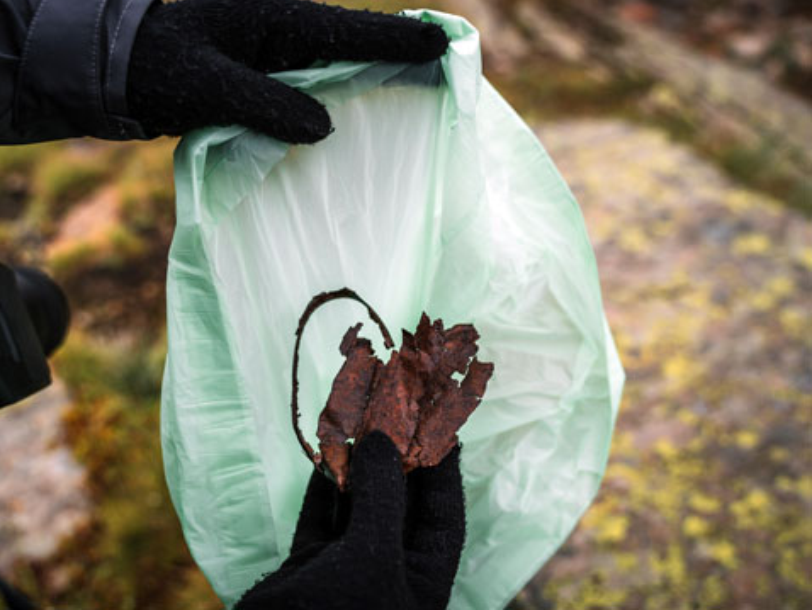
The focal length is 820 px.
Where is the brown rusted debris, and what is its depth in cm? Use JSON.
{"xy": [398, 393], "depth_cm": 39.8}
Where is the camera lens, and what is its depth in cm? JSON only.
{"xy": [45, 306], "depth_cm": 56.1}
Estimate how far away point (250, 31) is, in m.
0.437
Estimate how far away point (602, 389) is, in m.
0.500
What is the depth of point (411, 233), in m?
0.490
